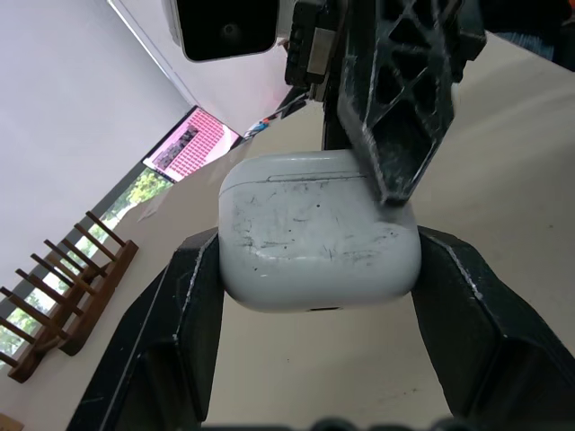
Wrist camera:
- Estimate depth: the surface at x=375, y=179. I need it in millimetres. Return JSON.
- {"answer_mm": 82}
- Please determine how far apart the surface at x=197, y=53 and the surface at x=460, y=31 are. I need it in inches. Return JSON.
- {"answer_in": 3.8}
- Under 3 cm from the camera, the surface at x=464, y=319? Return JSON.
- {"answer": false}
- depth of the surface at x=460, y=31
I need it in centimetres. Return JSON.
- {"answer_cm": 11.0}
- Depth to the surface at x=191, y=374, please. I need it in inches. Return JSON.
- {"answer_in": 2.6}
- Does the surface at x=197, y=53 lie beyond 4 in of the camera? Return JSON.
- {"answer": true}
